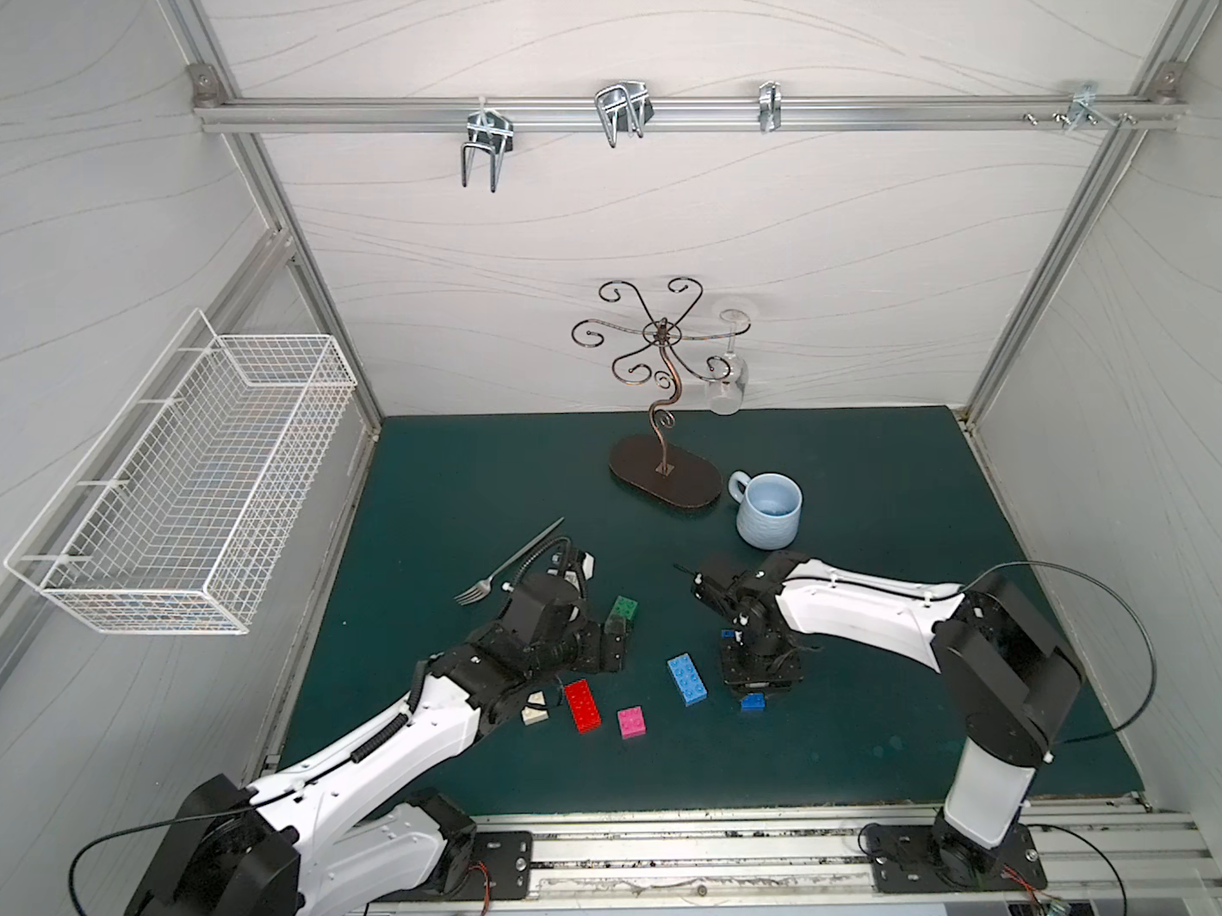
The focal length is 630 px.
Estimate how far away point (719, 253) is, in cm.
99.2
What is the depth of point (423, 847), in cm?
60.8
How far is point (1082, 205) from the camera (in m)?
0.93
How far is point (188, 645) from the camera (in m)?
0.75
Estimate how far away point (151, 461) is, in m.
0.67
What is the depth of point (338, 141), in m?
0.87
